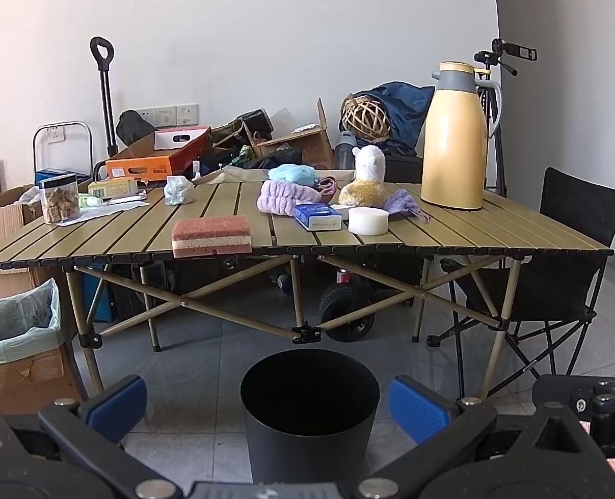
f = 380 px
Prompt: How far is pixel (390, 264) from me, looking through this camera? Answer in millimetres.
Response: around 1215 millimetres

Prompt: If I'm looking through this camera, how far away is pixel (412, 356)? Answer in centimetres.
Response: around 110.8 centimetres

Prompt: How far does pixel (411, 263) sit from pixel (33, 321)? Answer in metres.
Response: around 1.182 metres

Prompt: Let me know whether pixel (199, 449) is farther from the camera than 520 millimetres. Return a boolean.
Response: true

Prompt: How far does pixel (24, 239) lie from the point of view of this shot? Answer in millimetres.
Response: around 574 millimetres

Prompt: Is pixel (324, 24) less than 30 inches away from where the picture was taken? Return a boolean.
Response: false

